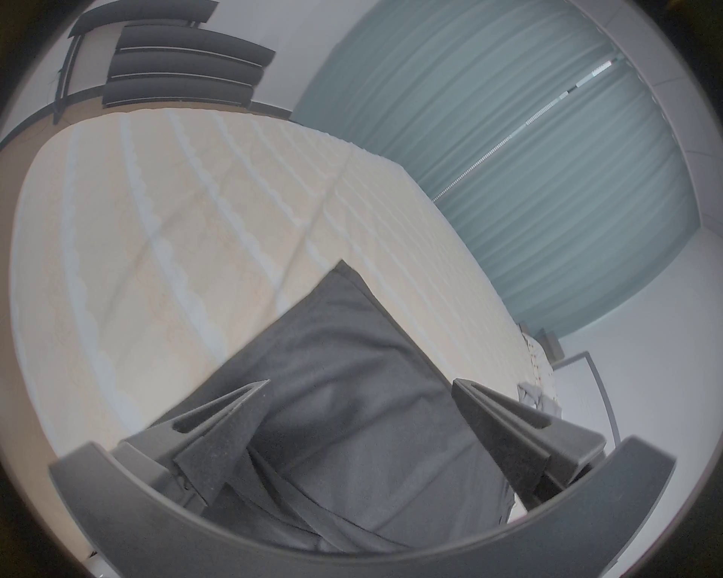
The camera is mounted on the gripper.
Is the point at (236,337) less than 7 cm from the camera? Reply YES or NO.

NO

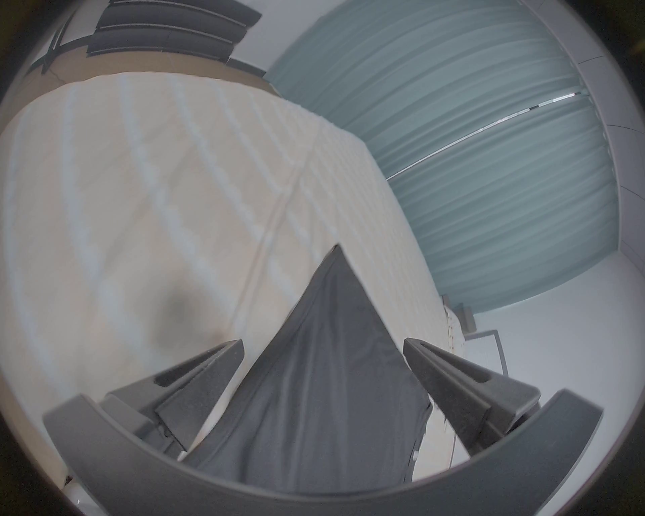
Is the point at (174,356) less than 6 cm from the camera? Reply YES or NO.

NO

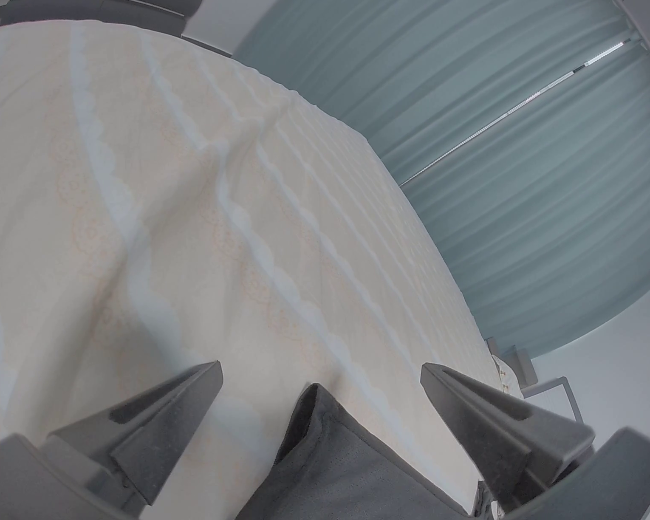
Is the point at (405,149) less than 90 cm from the camera? Reply YES or NO.

NO

